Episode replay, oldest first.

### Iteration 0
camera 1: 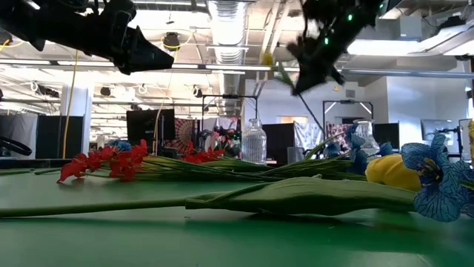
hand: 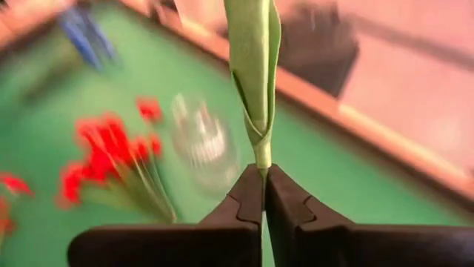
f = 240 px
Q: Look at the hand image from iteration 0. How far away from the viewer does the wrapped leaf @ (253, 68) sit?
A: about 8.5cm
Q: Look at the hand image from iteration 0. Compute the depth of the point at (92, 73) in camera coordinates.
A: about 43.2cm

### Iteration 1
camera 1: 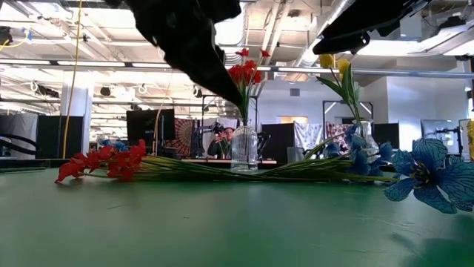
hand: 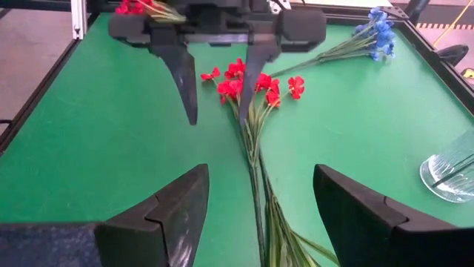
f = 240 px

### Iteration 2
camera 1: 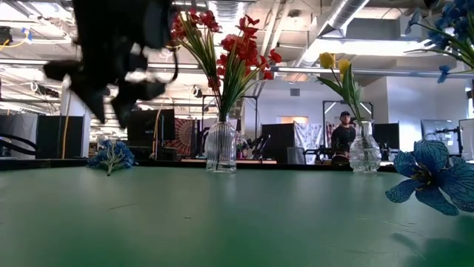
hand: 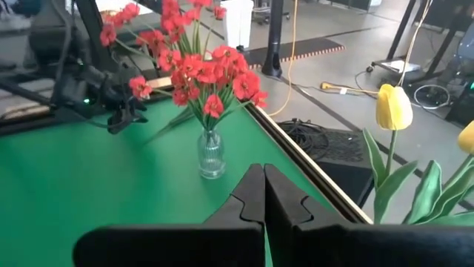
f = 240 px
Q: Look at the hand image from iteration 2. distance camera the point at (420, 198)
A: about 23.9cm
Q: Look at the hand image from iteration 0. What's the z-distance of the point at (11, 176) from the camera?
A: about 34.4cm
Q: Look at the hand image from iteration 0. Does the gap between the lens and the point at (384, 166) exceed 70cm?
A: no
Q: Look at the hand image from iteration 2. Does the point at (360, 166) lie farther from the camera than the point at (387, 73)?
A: no
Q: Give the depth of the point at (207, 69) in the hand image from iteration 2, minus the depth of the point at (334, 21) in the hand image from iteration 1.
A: -21.2cm
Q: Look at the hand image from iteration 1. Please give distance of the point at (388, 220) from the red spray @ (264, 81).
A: about 34.7cm
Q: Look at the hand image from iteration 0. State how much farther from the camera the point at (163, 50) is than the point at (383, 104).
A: about 7.9cm
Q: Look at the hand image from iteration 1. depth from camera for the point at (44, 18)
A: about 50.6cm
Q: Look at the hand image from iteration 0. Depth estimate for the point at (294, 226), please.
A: about 6.1cm
